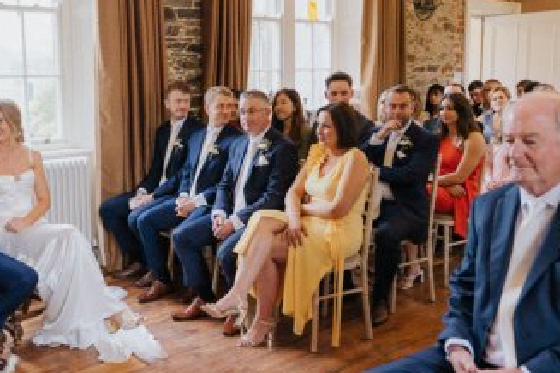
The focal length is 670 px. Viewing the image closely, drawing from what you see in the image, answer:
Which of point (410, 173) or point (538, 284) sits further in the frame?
point (410, 173)

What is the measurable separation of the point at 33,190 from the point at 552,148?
2.64 metres

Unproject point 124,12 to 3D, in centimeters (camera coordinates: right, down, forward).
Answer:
(-109, -121, 454)

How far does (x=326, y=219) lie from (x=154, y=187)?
5.49 feet

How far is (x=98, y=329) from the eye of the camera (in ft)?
11.2

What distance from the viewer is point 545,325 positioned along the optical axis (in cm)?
187

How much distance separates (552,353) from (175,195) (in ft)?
9.97

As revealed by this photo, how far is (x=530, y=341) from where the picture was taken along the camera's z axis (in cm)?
188

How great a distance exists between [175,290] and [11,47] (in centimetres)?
203

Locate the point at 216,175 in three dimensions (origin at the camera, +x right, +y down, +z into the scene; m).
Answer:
(-0.41, -0.07, 4.26)

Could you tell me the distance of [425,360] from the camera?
2060 millimetres

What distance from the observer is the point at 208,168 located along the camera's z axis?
4266 millimetres

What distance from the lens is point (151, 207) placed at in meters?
4.32

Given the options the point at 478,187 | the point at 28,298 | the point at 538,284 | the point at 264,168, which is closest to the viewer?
the point at 538,284

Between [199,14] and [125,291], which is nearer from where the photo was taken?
[125,291]

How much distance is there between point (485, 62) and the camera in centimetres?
826

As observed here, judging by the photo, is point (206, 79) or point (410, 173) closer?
point (410, 173)

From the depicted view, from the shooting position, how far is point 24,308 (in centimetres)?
341

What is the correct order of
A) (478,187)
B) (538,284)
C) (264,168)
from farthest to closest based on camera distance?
(478,187) → (264,168) → (538,284)

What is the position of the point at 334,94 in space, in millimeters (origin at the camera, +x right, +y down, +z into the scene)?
(399, -684, 5037)

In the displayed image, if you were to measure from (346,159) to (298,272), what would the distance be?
0.62 m

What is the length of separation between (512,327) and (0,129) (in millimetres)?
2631

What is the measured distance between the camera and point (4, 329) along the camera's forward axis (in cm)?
322
